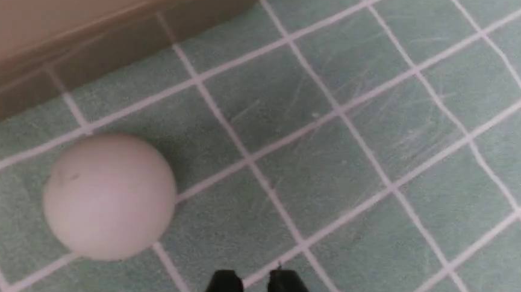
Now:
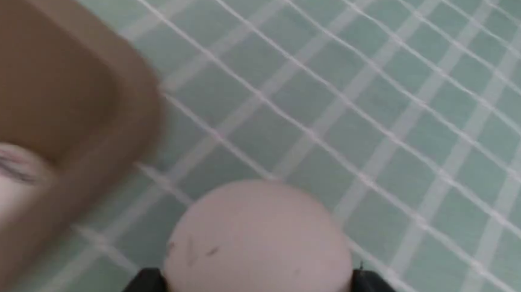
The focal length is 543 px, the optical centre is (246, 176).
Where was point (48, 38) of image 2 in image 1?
out of view
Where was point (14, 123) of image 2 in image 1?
out of view
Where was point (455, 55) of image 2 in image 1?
out of view
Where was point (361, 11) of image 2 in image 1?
out of view
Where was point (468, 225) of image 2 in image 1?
out of view
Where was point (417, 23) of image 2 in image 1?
out of view
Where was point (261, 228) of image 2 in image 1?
moved
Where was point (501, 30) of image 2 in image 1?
out of view
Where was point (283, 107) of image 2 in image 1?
out of view
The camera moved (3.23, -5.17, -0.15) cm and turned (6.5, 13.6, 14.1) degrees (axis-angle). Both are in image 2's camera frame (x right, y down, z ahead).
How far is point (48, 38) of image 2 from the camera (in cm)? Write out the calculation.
Match in image 1: out of view, so can't triangulate
Estimated depth ~ 19.4 cm
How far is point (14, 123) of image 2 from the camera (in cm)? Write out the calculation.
Match in image 1: out of view, so can't triangulate
Estimated depth ~ 23.0 cm
